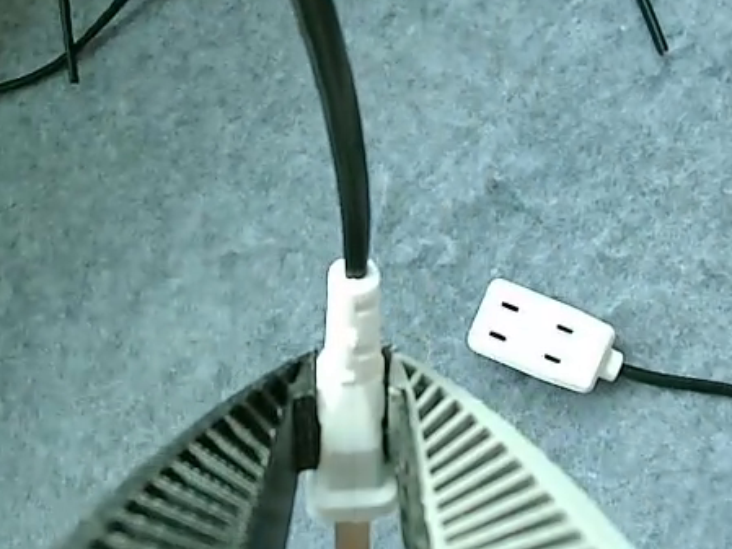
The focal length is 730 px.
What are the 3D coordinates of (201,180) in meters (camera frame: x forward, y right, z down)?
(0.321, -0.072, -0.041)

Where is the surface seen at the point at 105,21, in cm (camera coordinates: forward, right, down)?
(32.7, -11.5, -11.2)

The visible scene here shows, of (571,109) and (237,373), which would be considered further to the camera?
(237,373)

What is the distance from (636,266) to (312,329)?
0.433 ft

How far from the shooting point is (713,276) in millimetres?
275

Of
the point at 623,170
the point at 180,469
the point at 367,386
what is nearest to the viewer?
the point at 180,469

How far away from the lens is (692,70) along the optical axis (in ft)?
0.91

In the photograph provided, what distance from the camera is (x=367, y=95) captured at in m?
0.30

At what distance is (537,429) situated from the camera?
28.8 cm

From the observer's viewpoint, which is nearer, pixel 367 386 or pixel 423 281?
pixel 367 386

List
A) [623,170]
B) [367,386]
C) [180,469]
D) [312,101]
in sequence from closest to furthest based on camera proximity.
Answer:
[180,469], [367,386], [623,170], [312,101]

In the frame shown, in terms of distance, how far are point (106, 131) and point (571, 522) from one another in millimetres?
296

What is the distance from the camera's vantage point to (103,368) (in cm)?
33.0

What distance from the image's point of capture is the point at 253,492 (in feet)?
0.33

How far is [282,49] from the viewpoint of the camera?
1.029ft

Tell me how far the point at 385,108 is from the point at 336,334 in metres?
0.20

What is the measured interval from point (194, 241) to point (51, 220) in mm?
72

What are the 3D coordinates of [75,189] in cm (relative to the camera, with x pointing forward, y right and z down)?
(33.5, -13.2, -3.8)

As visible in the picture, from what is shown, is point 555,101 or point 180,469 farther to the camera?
point 555,101

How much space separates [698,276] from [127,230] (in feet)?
0.78

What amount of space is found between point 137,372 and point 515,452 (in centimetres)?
25.4

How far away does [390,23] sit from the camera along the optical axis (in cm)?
30.3

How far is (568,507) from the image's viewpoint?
0.09 metres
